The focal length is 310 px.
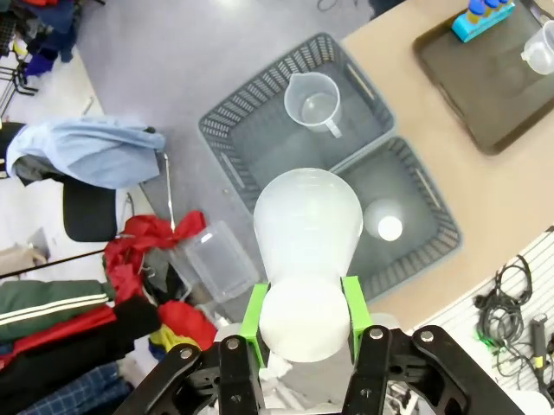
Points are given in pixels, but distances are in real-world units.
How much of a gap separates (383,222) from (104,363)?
1.161 metres

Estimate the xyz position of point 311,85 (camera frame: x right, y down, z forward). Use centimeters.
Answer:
(5.8, -23.4, 54.3)

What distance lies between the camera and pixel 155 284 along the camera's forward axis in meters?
1.623

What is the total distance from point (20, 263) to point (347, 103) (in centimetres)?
285.6

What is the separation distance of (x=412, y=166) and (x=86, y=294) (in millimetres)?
1145

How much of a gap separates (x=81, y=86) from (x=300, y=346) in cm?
254.9

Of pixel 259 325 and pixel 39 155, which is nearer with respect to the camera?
pixel 259 325

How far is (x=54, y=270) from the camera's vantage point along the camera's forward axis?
2038 mm

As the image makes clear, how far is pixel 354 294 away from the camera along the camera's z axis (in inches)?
4.98

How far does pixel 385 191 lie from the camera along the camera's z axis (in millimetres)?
602

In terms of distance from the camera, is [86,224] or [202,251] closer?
[86,224]

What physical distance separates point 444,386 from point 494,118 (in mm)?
649

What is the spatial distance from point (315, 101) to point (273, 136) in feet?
0.378

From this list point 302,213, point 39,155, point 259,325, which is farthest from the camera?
point 39,155

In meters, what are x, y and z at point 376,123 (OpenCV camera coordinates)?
(0.195, -0.180, 0.594)

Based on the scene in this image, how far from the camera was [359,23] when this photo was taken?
1.382 metres

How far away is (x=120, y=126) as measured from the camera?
1340 millimetres

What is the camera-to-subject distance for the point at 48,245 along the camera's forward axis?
2.153m

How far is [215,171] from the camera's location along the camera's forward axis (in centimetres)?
165.9

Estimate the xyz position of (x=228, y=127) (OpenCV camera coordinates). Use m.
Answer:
(-0.108, -0.182, 0.649)

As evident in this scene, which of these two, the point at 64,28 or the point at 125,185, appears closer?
the point at 125,185

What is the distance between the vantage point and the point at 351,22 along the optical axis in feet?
4.568

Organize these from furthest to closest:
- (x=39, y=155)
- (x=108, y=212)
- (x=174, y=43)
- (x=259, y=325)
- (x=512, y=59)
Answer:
(x=174, y=43) > (x=108, y=212) > (x=39, y=155) > (x=512, y=59) > (x=259, y=325)
